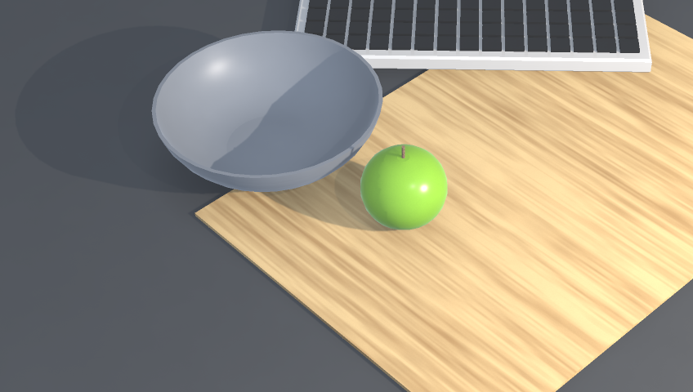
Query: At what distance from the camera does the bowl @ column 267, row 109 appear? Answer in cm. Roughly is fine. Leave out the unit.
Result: 108
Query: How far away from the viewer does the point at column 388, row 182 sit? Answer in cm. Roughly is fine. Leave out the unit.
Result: 94
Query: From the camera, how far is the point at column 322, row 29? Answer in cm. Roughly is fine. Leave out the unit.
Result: 113
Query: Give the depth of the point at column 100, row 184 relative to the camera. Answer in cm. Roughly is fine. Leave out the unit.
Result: 103
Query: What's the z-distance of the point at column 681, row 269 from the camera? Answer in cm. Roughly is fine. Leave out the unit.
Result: 94
